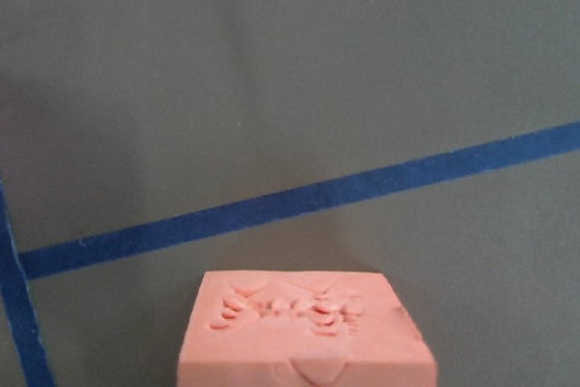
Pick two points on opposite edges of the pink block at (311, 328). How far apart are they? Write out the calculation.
True size ≈ 6.0 cm
Edge pixels: (188, 328), (416, 328)
Size in pixels = 416 − 188 = 228 px
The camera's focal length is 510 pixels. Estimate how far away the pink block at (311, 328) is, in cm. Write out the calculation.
Distance from the camera = focal length × true size / size in pixels = 510 × 6.0 / 228 = 13.4 cm
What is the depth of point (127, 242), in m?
0.172
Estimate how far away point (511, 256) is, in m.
0.178
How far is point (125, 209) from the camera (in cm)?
17.1
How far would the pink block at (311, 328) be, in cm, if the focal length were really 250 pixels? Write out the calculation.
Distance from the camera = focal length × true size / size in pixels = 250 × 6.0 / 228 = 6.6 cm
